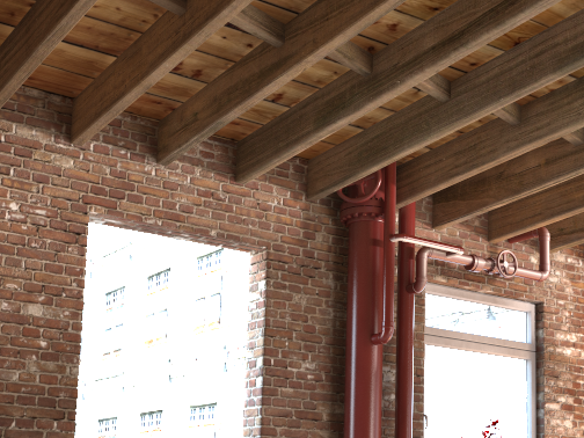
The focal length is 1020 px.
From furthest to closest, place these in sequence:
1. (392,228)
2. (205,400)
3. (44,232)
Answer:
(205,400), (392,228), (44,232)

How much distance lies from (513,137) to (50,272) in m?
2.96

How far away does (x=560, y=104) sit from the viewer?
20.4ft

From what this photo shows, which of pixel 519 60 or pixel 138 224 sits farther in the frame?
pixel 138 224

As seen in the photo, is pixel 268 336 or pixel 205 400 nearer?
pixel 268 336

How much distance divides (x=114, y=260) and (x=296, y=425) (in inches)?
1178

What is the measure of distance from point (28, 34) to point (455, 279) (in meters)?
3.91

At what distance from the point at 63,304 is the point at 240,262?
22.5m

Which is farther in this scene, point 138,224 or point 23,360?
point 138,224

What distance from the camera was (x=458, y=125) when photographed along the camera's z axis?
240 inches

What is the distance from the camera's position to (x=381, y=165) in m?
6.67

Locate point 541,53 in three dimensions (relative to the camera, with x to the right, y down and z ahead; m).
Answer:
(1.32, -0.87, 5.60)

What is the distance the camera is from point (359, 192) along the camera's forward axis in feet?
23.3

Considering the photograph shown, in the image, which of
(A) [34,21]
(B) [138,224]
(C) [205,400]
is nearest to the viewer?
(A) [34,21]

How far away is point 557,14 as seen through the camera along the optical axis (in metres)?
5.47

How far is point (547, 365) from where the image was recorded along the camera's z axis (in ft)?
27.2

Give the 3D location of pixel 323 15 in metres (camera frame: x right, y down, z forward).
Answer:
(0.15, -1.00, 5.26)

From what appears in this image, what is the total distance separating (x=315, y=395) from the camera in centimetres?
694

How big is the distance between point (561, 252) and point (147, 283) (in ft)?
84.6

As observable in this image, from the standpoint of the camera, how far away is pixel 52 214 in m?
6.16

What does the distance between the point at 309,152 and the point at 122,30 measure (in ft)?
6.41

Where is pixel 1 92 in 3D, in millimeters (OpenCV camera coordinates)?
(-1578, -677, 5676)

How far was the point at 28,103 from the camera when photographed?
624 centimetres
